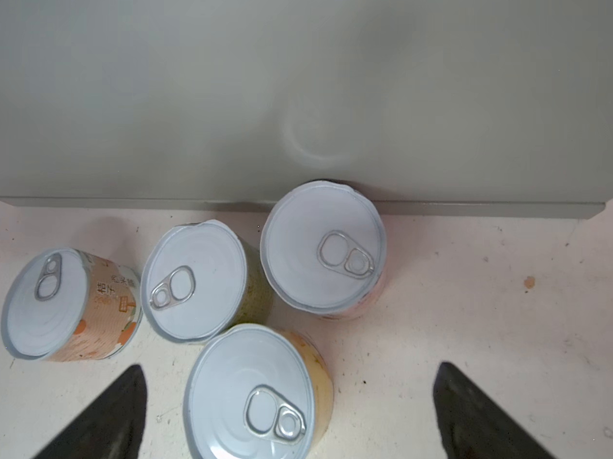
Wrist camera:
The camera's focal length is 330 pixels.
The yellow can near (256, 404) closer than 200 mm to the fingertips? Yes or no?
yes
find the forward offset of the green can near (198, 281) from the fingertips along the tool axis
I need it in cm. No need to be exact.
Around 10 cm to go.
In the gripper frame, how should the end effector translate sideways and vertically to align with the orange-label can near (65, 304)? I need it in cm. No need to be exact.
Go 15 cm left and 8 cm down.
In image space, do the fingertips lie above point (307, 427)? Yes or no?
Yes.
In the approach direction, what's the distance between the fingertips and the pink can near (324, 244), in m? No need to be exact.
The pink can near (324, 244) is 0.10 m ahead.
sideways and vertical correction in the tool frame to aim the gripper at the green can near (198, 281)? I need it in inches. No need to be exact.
Move the gripper 2 in left and 2 in down.
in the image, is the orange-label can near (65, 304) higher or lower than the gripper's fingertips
The orange-label can near (65, 304) is higher in the image.
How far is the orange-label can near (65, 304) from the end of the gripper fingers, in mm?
207 mm, roughly.
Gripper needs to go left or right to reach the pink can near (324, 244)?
It's right for the pink can near (324, 244).
